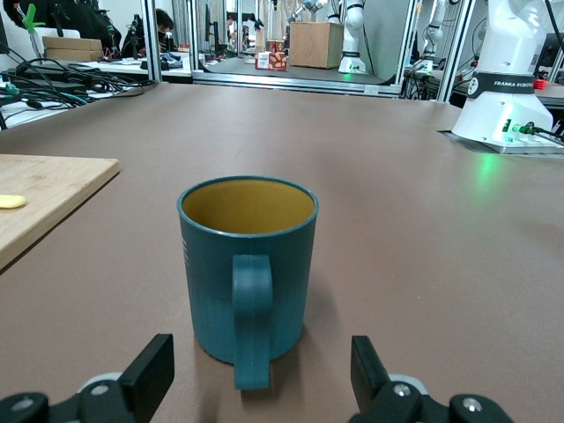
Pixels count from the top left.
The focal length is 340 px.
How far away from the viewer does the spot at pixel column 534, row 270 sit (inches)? 12.7
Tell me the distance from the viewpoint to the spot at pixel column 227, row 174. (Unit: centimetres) 50.2
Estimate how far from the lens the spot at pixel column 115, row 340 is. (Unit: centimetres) 22.0
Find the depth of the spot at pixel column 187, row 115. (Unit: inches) 33.9
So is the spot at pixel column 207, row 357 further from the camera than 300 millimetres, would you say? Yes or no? No
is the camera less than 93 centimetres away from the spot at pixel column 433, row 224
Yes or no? Yes
